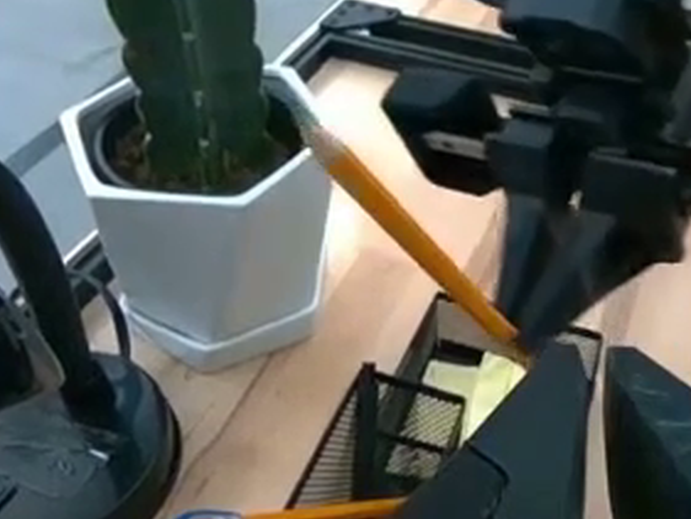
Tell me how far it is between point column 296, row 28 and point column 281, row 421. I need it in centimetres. 209.5
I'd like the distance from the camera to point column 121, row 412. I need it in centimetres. 45.8
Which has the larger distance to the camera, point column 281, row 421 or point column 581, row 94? point column 281, row 421
